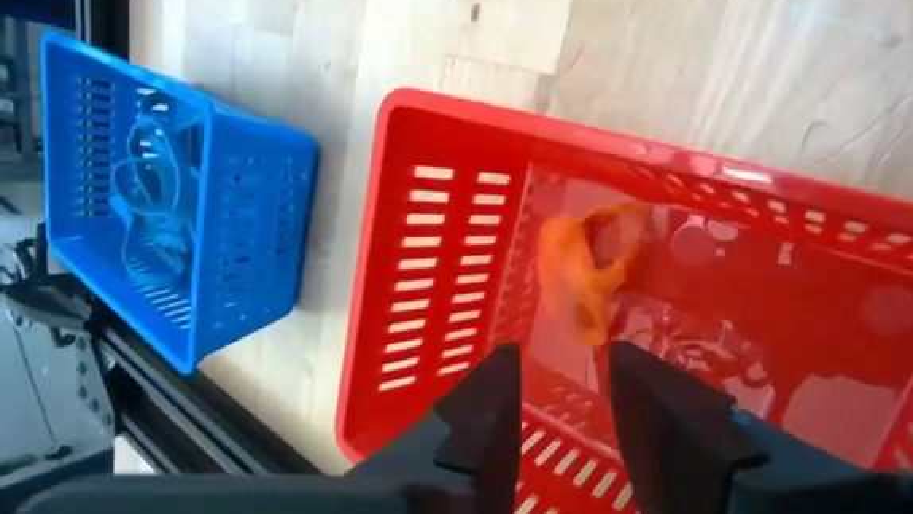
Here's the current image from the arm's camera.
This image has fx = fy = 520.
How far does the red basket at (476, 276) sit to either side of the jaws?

left by 2.3 cm

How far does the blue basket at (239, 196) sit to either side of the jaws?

left by 11.8 cm

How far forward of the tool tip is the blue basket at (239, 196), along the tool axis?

around 10.4 cm

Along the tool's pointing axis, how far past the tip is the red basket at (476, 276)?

around 7.3 cm

